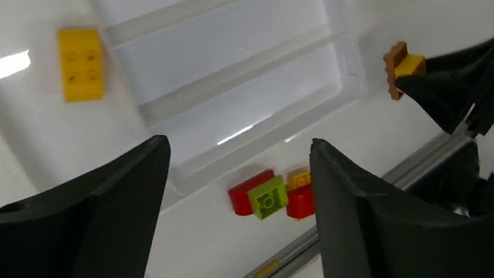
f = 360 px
Query: Would lifting the yellow lego at (80, 47) straight up in the picture leave it on the left side of the image?
Result: Yes
Query: Where should a robot be, left or right of the yellow lego at (80, 47), to pull it away from the side edge of the picture it's nearest?
Result: Right
Query: If you moved straight from the lens to each object at the same pace, which trip, to the yellow lego at (80, 47) or the small red plastic brick at (300, 197), would be quicker?
Result: The yellow lego
Query: Which would a lidar pulse from the camera bounce back from later: the yellow lego at (80, 47) or the small red plastic brick at (300, 197)?
Result: The small red plastic brick
